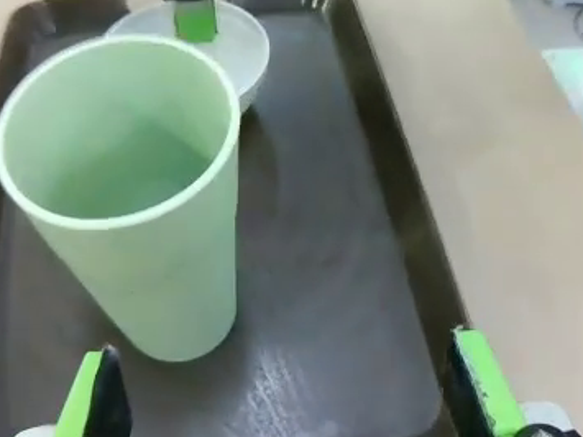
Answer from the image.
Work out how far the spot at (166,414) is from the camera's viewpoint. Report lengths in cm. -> 30.1 cm
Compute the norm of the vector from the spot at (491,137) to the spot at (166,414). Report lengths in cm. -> 29.2 cm
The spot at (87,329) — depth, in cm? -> 32.5 cm
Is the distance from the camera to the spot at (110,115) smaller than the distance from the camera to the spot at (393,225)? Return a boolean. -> true
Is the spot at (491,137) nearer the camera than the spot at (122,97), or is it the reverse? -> the spot at (122,97)
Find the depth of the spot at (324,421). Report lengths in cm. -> 30.2 cm
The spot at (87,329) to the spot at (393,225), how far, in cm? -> 19.4 cm
